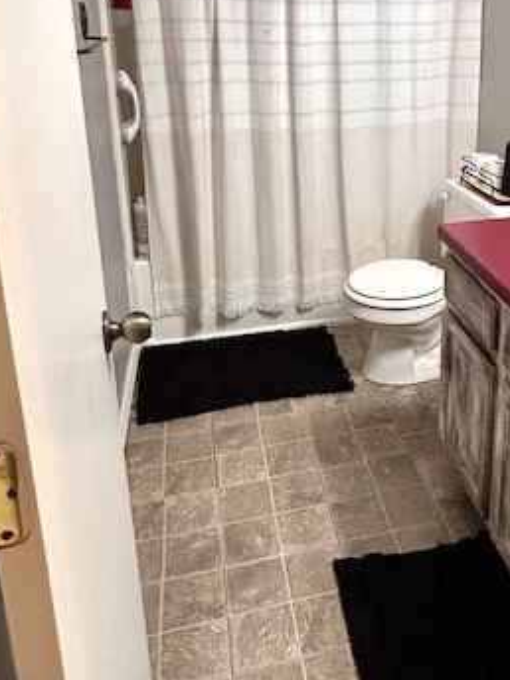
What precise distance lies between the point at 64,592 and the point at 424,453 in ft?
5.74

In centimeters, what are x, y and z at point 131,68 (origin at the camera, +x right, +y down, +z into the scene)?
(-53, -119, 295)

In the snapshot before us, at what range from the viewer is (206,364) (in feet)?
9.77

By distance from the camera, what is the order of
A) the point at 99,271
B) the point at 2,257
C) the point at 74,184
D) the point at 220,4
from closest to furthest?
1. the point at 2,257
2. the point at 74,184
3. the point at 99,271
4. the point at 220,4

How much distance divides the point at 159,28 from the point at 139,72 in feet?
0.61

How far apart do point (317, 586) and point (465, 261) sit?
0.91 meters

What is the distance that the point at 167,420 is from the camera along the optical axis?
2677mm

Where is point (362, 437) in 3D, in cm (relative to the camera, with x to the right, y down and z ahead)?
(38, 31, 244)

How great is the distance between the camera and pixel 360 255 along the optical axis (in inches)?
120

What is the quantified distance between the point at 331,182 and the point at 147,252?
0.85 meters

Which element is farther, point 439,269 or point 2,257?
point 439,269

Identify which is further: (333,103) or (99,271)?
(333,103)

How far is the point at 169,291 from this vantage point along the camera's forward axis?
304 cm

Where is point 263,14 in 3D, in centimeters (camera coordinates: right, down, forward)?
(2, -127, 252)

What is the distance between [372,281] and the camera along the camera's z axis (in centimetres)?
255

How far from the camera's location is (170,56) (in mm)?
2594

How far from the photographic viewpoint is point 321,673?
5.77 ft

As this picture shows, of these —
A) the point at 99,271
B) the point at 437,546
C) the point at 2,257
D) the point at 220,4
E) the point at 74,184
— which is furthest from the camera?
the point at 220,4

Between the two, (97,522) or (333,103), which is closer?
(97,522)

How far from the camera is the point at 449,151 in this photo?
287cm

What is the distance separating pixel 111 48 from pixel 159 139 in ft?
1.28

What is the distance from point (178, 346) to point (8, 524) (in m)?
2.48

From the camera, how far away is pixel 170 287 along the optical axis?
303 centimetres
